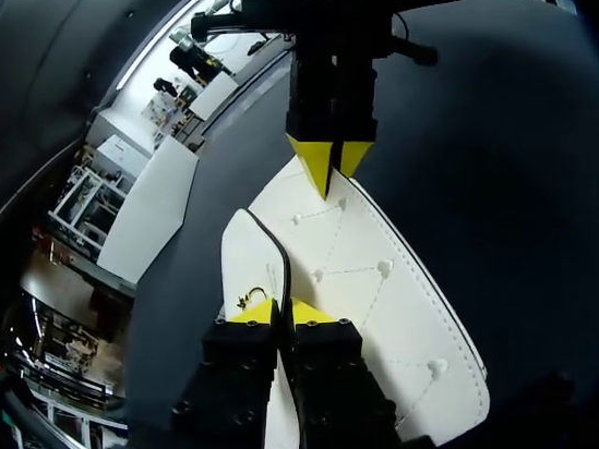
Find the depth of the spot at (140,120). Roughly 4.3 m.
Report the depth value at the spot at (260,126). Somewhere near 0.5 m.
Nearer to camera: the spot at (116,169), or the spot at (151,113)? The spot at (116,169) is nearer.
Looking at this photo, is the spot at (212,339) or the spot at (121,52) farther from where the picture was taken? The spot at (121,52) is further.
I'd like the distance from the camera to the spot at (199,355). Somewhere near 0.2 m.
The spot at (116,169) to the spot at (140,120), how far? Approximately 1.6 m.
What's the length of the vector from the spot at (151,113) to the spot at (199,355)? Best guess: 6.1 m.
